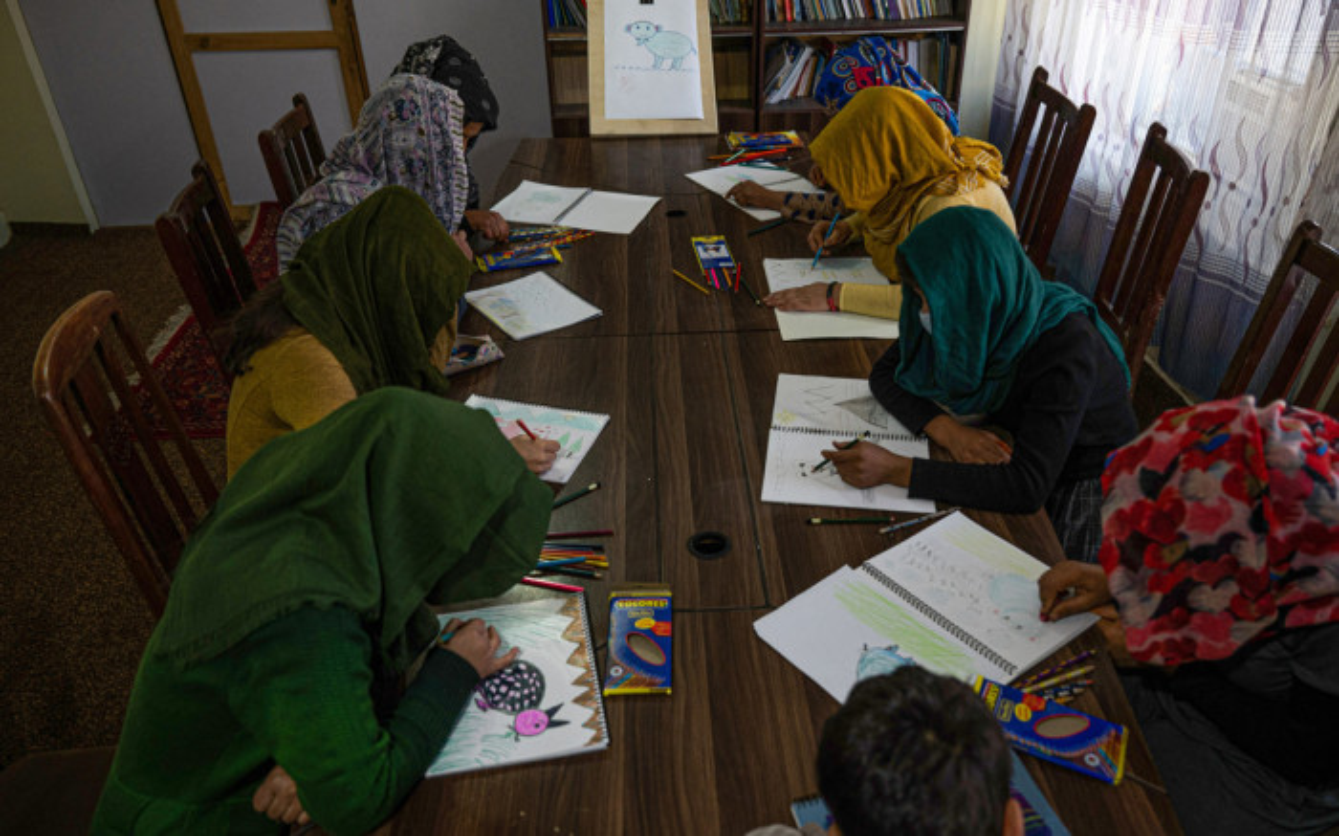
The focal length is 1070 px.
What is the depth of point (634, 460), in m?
1.669
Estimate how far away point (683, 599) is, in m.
1.407
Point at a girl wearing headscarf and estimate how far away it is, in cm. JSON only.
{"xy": [999, 379], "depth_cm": 172.2}
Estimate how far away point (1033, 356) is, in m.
1.690
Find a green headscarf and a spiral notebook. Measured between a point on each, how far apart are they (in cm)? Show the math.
Green headscarf: at (360, 528), depth ~ 110.6 cm
Spiral notebook: at (922, 613), depth ~ 137.0 cm
Difference in the image plane ~ 66.1 cm
Depth difference = 137.0 - 110.6 = 26.4 cm
Straight-line distance = sqrt(difference in the image plane**2 + depth difference**2) = sqrt(66.1**2 + 26.4**2) = 71.2 cm
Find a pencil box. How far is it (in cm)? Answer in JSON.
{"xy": [1056, 731], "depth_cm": 120.7}
